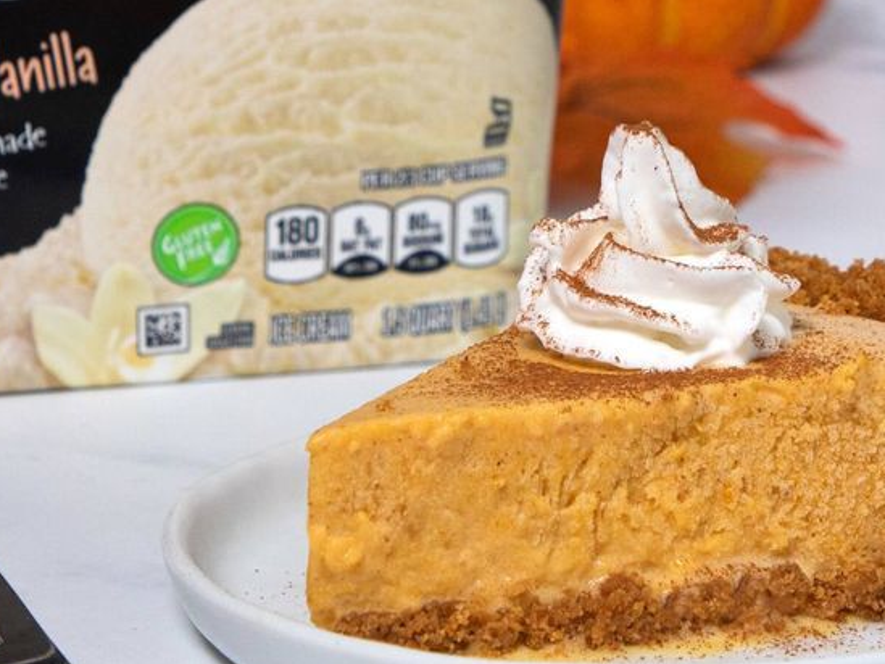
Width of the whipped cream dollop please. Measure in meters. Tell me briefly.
Around 0.043 m across.
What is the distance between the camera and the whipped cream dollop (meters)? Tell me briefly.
Estimated at 0.552 m.
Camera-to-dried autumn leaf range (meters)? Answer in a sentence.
I'd estimate 0.771 m.
